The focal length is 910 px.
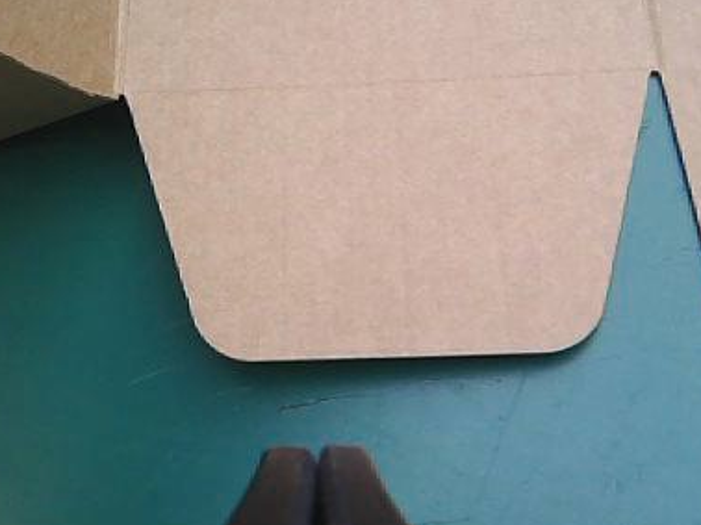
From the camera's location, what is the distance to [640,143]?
306 mm

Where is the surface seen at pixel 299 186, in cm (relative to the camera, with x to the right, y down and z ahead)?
(-1.8, -2.6, 31.7)

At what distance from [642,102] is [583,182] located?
0.035m

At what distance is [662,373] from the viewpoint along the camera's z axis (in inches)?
10.89

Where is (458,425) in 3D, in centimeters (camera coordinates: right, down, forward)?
(3.3, 4.9, 27.9)

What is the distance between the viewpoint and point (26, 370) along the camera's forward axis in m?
0.305

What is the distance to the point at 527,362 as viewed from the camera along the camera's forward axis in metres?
0.284

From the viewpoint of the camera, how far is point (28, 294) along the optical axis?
1.038 ft

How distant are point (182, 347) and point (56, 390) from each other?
0.045 meters

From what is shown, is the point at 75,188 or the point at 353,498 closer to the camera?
the point at 353,498

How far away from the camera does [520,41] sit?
32.8 centimetres

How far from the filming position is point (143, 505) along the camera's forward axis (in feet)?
0.926

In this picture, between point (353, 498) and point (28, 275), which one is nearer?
point (353, 498)

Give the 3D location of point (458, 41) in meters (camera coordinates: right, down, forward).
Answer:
(0.039, -0.079, 0.331)

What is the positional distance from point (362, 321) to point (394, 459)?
0.147 feet

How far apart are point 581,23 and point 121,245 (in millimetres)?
179

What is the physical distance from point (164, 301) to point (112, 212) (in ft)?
0.136

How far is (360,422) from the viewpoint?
0.283m

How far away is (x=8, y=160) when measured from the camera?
1.112 ft

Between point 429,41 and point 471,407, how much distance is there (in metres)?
0.134

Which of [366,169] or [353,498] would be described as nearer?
[353,498]
